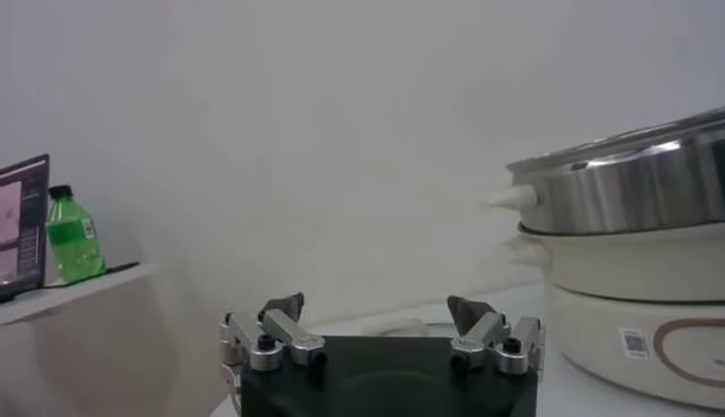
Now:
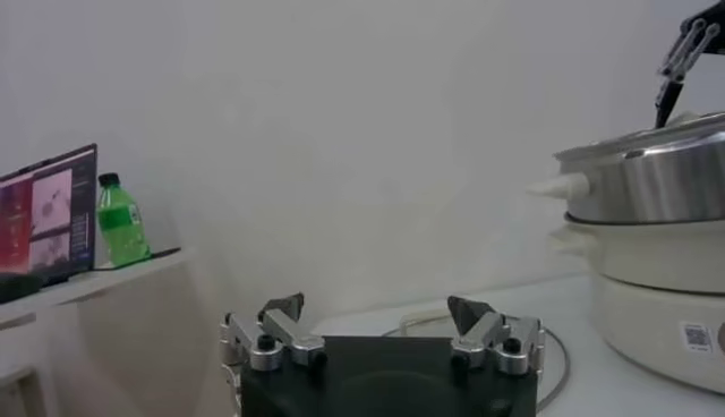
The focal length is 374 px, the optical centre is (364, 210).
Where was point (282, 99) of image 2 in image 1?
[246, 109]
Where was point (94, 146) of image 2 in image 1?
[46, 157]
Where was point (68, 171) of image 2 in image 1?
[17, 183]
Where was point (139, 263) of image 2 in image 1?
[94, 279]
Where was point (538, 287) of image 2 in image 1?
[501, 294]
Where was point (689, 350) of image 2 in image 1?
[629, 356]
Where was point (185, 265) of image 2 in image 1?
[147, 279]
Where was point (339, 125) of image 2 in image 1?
[303, 135]
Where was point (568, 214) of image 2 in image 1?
[521, 224]
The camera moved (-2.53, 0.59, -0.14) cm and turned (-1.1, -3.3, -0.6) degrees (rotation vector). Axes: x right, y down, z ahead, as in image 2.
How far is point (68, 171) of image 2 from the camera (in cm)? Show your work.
Same point in image 1: (17, 183)
Lens distortion: small
Without the rotation = (17, 183) rotated by (1.1, 3.3, 0.6) degrees = (55, 174)
Disparity in x = 55 - 68 = -13 px
Pixels from centre = 55 - 364 = -309 px
Depth = (focal length × move right - pixels from centre × move ahead) / disparity = (374 × (-2.53) - (-309) × (-0.14)) / (-13) = (-946.22 - 43.26) / (-13) = -989.48 / (-13) = 76.1 cm
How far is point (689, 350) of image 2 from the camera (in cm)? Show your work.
Same point in image 1: (629, 356)
Lens distortion: small
Without the rotation = (629, 356) rotated by (1.1, 3.3, 0.6) degrees = (659, 357)
Disparity in x = 659 - 689 = -30 px
Pixels from centre = 659 - 364 = 295 px
Depth = (focal length × move right - pixels from centre × move ahead) / disparity = (374 × (-2.53) - 295 × (-0.14)) / (-30) = (-946.22 - (-41.3)) / (-30) = -904.92 / (-30) = 30.2 cm
